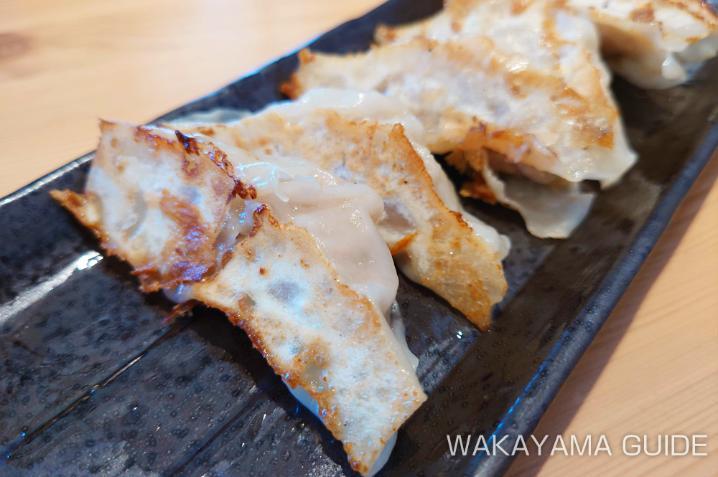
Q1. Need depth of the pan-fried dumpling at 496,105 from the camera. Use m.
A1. approximately 0.12 m

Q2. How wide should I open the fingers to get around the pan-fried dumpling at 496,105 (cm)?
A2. approximately 4 cm

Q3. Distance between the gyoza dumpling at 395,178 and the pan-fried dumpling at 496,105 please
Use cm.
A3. approximately 3 cm

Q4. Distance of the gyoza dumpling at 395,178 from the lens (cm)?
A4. approximately 11 cm

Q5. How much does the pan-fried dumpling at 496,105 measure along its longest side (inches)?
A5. approximately 3 in

